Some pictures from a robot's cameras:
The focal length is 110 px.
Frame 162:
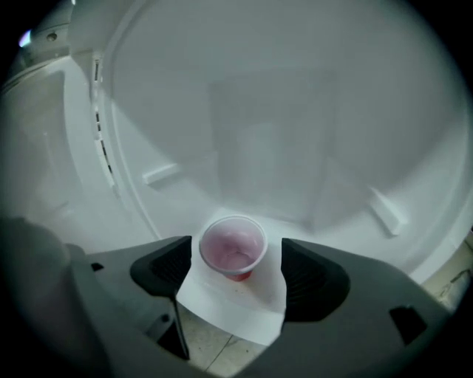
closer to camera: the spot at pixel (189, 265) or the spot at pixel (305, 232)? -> The spot at pixel (189, 265).
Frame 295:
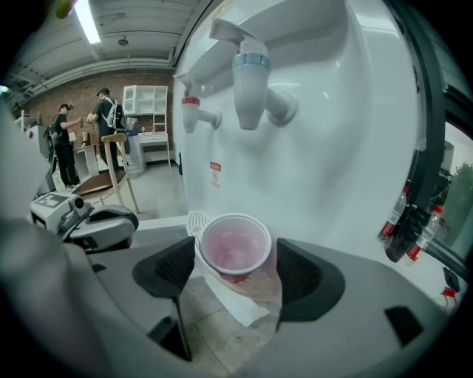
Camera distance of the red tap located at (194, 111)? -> 0.124 m.
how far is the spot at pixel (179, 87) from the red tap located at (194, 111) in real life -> 2.364 m.
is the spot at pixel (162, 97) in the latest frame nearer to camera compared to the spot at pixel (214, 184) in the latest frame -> No.
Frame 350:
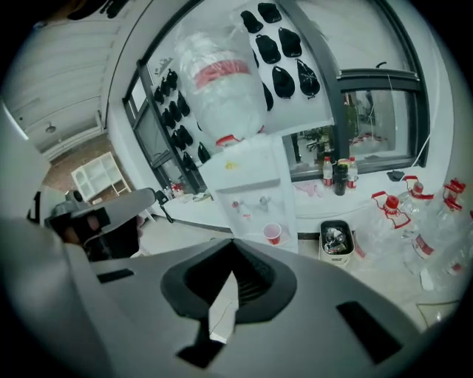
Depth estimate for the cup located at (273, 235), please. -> 0.433 m.
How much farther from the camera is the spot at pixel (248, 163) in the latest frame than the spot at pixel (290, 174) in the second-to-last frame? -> 0.221 m.
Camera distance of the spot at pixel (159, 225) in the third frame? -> 1.961 m.
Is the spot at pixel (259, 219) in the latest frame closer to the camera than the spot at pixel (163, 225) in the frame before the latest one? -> No.
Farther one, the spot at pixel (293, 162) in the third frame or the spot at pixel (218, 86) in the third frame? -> The spot at pixel (293, 162) in the third frame.
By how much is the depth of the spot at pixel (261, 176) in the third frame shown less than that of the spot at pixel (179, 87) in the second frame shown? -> 1.165 m.
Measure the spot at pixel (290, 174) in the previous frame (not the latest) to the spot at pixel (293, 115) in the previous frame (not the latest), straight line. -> 0.051 m.
